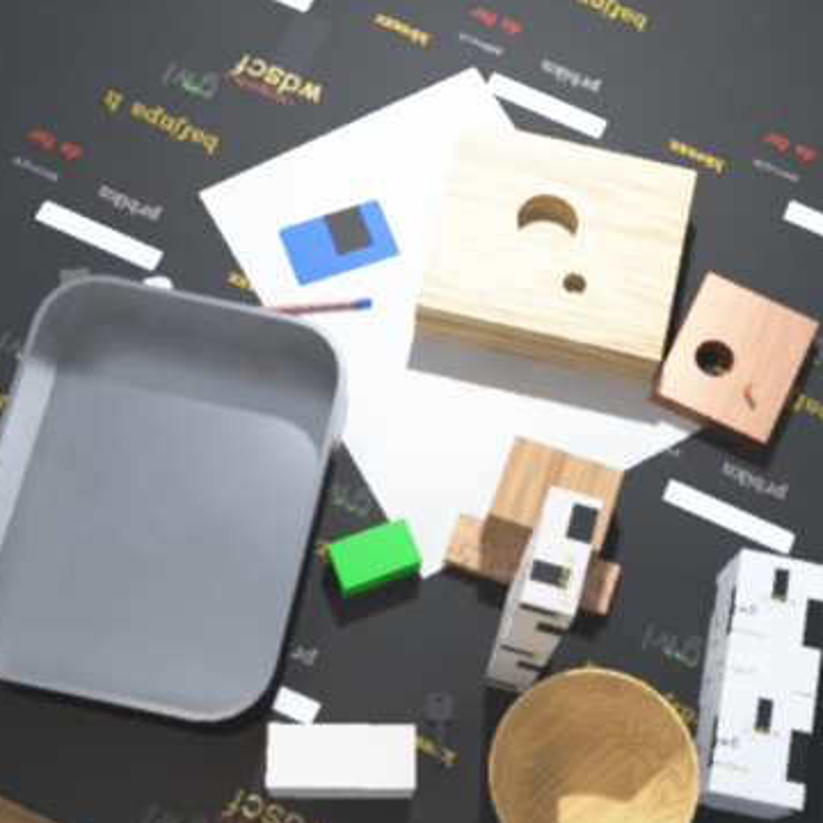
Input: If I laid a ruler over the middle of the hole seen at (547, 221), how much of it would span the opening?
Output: 48 mm
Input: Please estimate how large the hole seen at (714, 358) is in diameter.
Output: 32 mm
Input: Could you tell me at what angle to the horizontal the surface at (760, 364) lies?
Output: 0°
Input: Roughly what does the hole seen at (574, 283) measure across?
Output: 19 mm
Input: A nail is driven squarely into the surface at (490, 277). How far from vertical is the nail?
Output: 0°
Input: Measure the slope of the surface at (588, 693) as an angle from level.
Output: 65°
